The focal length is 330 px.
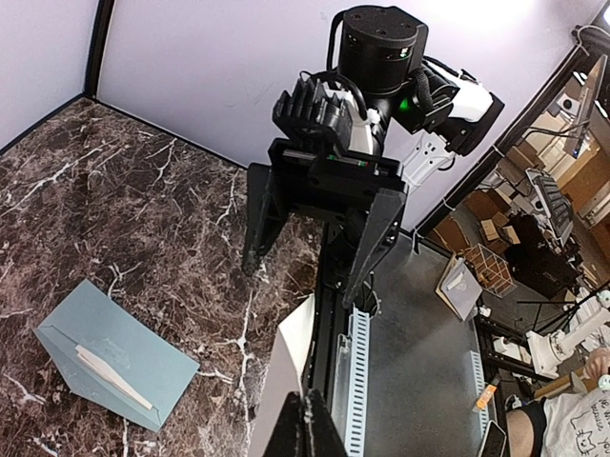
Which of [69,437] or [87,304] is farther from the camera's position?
[87,304]

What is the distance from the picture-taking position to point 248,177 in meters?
0.234

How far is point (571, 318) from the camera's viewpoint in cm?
230.9

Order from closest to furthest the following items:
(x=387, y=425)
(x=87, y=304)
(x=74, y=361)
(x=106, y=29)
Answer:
1. (x=74, y=361)
2. (x=87, y=304)
3. (x=387, y=425)
4. (x=106, y=29)

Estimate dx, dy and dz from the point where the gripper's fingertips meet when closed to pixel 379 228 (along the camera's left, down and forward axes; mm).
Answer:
(-50, -55, 112)

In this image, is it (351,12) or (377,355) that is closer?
(351,12)

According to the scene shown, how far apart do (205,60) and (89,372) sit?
2.182ft

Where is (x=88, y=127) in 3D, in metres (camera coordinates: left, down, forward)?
(0.477, -0.235, 0.618)

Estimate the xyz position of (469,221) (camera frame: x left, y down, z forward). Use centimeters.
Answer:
(-183.6, -9.1, 316.4)

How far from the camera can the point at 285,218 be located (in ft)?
0.906

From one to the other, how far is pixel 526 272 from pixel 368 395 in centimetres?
334.2

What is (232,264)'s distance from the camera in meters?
0.576

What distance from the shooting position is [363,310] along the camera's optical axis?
2.114ft

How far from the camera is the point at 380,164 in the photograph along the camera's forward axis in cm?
22.3

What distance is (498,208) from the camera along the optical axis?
3.268 m

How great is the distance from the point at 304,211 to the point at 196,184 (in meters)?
0.454

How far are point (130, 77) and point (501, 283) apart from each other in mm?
2967

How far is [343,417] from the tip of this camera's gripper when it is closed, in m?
0.458

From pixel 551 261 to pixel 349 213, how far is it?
3.668 m

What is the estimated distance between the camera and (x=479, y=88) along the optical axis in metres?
0.403

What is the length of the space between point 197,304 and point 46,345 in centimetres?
24.5

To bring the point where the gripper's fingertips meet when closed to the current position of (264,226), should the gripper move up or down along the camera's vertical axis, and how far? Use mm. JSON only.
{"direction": "up", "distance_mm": 57}

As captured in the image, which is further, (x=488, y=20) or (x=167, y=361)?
(x=488, y=20)

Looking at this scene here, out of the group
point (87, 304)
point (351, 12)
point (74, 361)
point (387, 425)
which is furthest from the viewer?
point (387, 425)

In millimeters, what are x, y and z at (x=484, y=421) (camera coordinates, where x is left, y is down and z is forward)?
(-434, 443, 581)

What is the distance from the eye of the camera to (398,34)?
199mm

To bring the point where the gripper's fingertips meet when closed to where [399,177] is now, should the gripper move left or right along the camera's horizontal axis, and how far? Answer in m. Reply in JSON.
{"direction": "right", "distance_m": 0.069}
